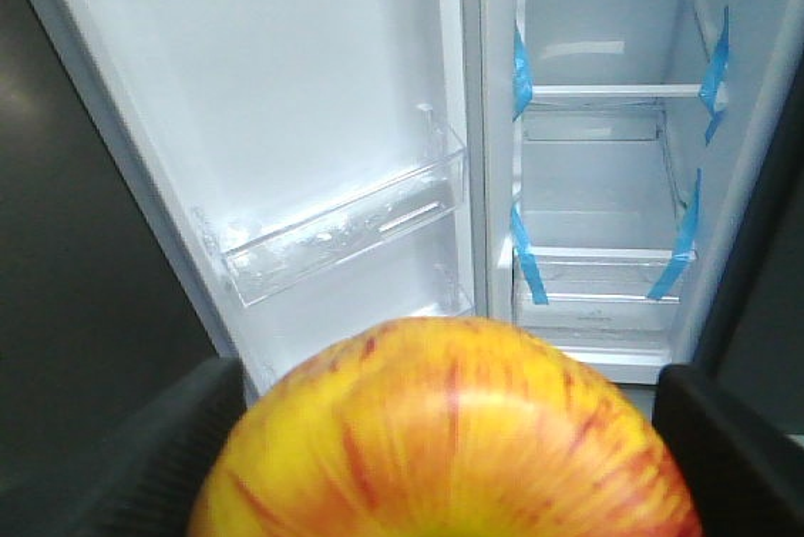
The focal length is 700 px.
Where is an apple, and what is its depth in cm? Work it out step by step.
Position in the image: (447, 466)
Opposite edges: (218, 459), (672, 459)
Size in the image = 672 - 218 = 454 px
Physical size ≈ 6.0 cm
Depth = focal length · physical size / size in the image = 700 · 6.0 / 454 = 9.3 cm
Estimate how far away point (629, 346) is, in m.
1.310
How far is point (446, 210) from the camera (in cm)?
76.7
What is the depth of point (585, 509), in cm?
8.5
